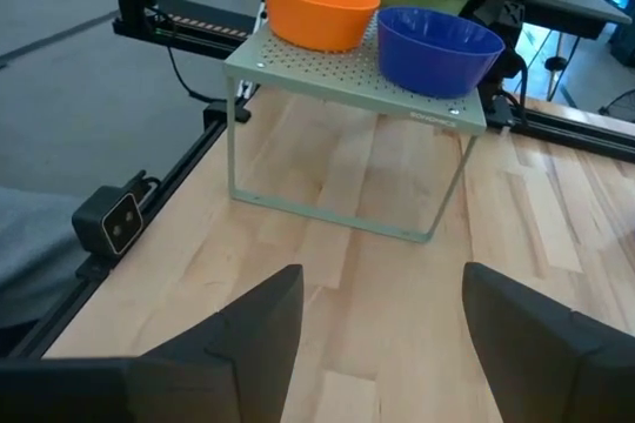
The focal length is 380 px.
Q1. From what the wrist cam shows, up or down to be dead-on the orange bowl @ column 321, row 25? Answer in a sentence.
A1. From the wrist cam's viewpoint, getting the tool on the orange bowl @ column 321, row 25 means going up.

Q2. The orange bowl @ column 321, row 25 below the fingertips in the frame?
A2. No.

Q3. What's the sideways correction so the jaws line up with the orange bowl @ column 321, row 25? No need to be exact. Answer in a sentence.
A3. The horizontal offset in the image from the tool tip to the orange bowl @ column 321, row 25 is 0.04 m to the left.

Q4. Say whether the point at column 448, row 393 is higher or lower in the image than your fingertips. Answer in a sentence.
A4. In the image, the point at column 448, row 393 appears lower than the fingertips.

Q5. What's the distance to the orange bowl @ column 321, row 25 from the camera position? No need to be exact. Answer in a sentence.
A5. Along the camera's viewing axis, the orange bowl @ column 321, row 25 is 0.35 m out.

